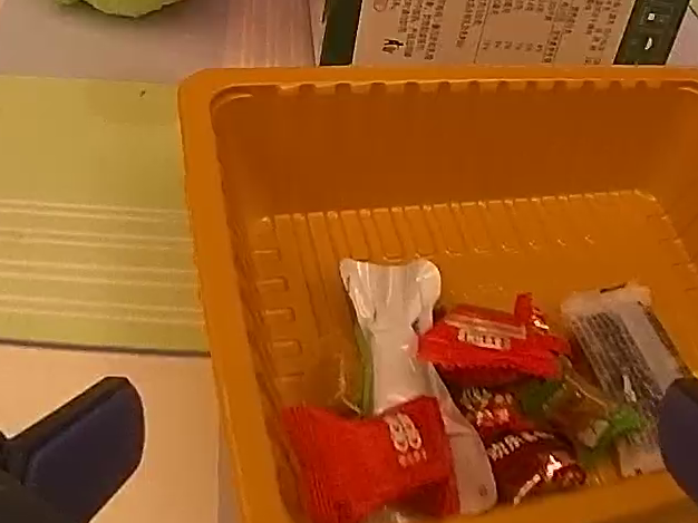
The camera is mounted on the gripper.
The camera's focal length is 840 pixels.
For the slowest grab of the red-wrapped snack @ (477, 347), should the gripper parked at the left or right edge of the picture be used? Answer in JSON.
=> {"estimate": "left"}
To back away from the orange plastic tray @ (545, 181), should the gripper move toward the right or left side of the image? Answer in JSON.
=> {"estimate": "left"}
